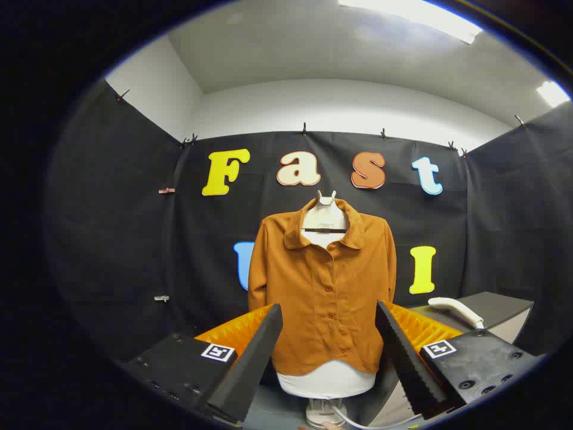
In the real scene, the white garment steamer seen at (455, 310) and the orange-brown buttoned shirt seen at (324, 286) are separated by 47.6 cm, point to point.
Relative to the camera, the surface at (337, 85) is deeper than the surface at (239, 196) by 51.7 cm.
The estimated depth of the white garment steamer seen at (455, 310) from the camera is 38.3 cm.
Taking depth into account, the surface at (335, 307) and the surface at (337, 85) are 207.7 cm apart.
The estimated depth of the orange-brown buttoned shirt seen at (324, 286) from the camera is 49.0 cm.
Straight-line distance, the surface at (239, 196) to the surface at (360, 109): 131.3 cm.
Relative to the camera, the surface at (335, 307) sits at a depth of 46.2 cm.
